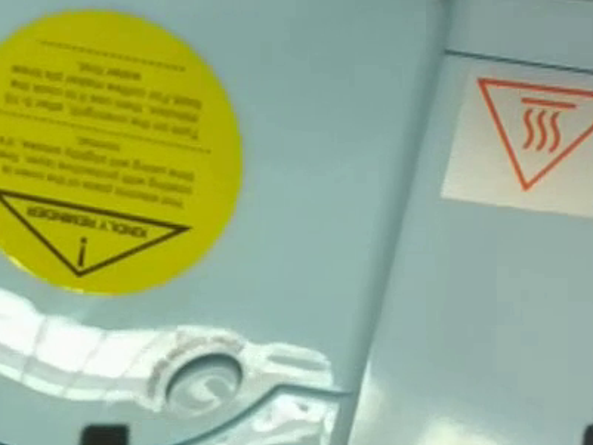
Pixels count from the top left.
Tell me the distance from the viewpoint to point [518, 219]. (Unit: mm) 253 mm.
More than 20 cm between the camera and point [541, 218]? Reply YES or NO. YES.
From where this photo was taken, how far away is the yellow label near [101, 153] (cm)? 24.2 cm.
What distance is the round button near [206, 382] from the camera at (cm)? 26.0 cm.
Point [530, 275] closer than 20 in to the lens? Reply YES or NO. YES.
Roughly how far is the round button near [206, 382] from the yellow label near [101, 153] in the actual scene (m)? 0.061 m.
